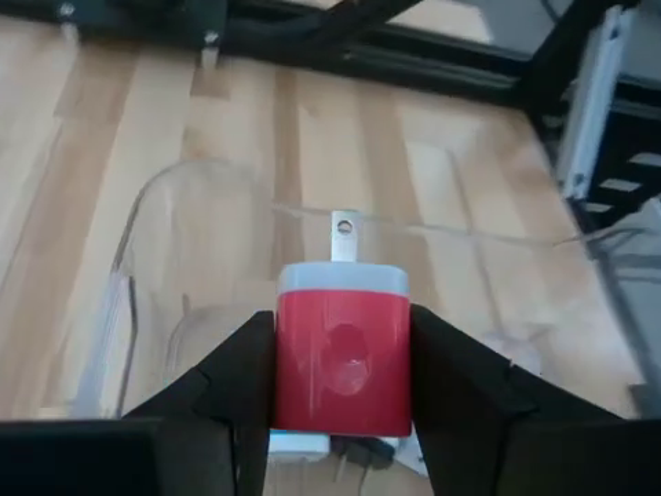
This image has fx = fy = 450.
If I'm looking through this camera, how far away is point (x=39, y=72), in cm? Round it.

34 cm

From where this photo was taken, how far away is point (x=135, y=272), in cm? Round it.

26 cm

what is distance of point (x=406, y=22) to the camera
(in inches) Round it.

21 in

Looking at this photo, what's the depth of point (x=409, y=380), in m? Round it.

0.09 m

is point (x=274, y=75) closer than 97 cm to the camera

yes

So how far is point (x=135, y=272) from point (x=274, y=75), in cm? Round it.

25 cm

